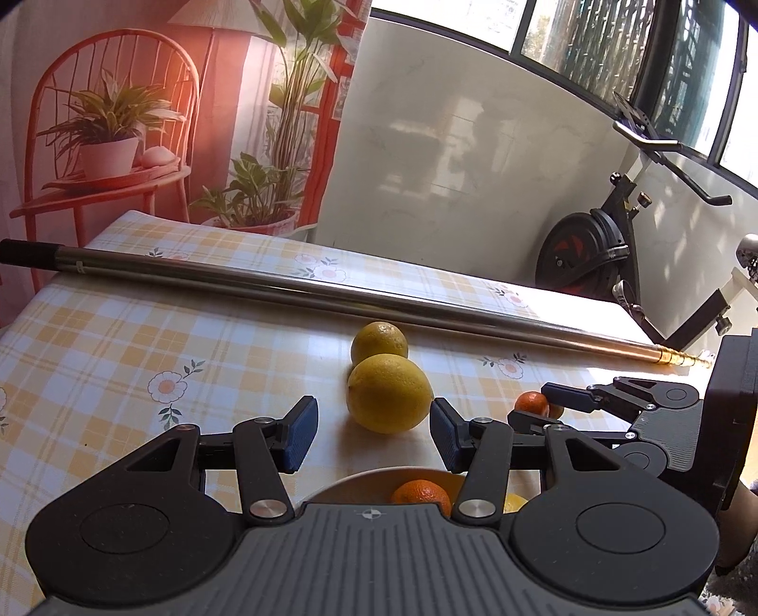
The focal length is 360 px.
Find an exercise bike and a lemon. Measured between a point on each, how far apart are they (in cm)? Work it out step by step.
Exercise bike: at (588, 255), depth ≈ 113.4 cm
Lemon: at (391, 394), depth ≈ 22.5 cm
Difference in the image plane ≈ 84.4 cm
Depth difference = 113.4 - 22.5 = 90.9 cm
Distance = √(difference in the image plane² + depth difference²) = √(84.4² + 90.9²) = 124.0 cm
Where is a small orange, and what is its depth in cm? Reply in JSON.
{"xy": [530, 401], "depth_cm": 27.6}
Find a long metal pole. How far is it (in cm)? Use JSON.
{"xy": [188, 275], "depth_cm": 30.9}
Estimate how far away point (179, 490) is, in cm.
6.0
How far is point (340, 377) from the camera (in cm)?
28.8
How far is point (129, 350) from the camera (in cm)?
24.3
